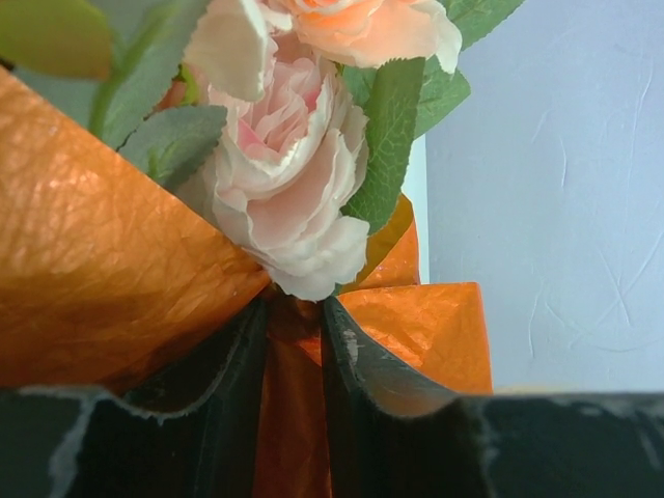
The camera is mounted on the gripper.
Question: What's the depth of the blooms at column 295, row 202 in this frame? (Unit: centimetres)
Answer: 10.6

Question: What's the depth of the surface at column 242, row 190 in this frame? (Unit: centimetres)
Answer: 9.9

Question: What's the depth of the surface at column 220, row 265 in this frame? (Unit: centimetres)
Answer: 10.0

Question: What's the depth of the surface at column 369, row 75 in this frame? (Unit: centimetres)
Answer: 12.4

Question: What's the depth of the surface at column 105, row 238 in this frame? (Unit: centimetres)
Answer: 7.1

